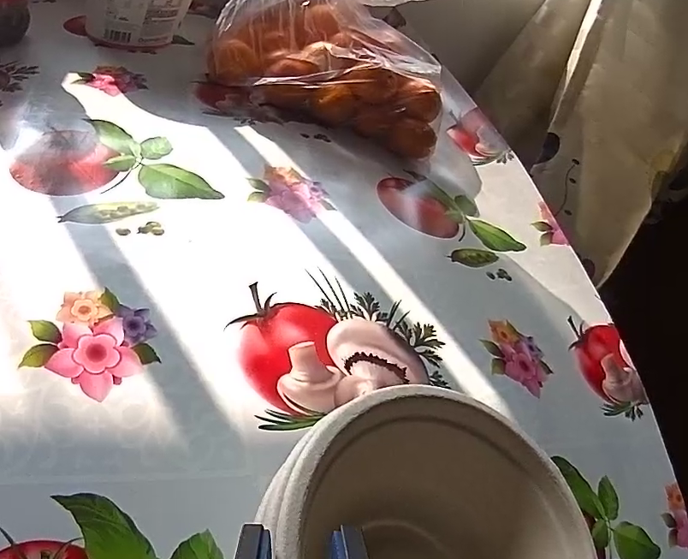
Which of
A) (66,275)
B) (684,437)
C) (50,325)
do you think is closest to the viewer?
(50,325)

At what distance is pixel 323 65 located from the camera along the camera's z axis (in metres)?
0.405

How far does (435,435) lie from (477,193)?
324 millimetres

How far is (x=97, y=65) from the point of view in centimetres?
37.6

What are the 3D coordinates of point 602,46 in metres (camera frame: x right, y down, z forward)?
(0.293, -0.283, 0.512)

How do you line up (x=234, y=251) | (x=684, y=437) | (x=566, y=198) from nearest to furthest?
(x=234, y=251), (x=566, y=198), (x=684, y=437)

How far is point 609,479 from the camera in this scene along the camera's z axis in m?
0.287

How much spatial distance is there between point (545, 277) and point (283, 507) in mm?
341

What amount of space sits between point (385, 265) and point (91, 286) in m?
0.173

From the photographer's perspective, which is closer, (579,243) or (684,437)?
(579,243)

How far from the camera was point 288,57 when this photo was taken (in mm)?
397

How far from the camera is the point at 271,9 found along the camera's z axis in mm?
384

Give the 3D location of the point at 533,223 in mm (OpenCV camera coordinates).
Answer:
(163, -55, 436)

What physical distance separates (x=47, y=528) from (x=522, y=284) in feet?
1.146

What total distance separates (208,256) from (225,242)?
16 mm

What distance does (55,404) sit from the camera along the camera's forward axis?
0.180m

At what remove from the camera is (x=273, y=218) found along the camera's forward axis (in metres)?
0.313

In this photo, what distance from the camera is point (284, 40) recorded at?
396 millimetres

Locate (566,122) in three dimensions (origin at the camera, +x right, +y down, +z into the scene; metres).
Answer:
(0.257, -0.194, 0.560)

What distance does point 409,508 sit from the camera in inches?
6.95

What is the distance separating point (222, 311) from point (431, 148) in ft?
0.872

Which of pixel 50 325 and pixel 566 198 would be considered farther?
pixel 566 198

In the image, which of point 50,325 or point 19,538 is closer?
point 19,538
